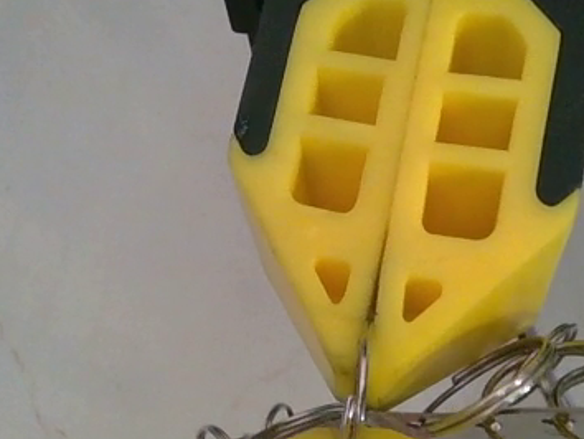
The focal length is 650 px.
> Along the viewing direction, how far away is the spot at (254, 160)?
9.5 cm
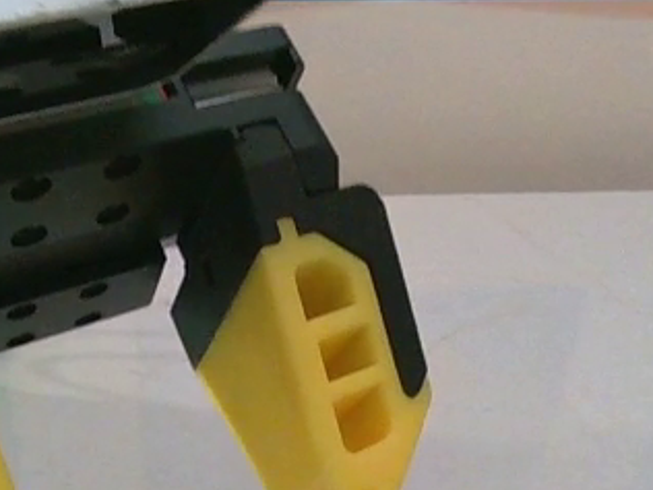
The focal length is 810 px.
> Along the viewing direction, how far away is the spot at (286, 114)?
15.0 cm
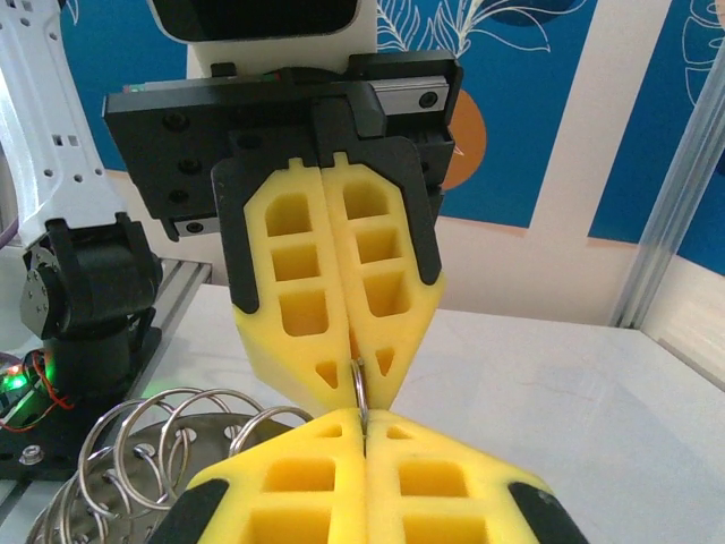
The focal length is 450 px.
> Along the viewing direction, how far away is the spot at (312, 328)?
10.8 cm
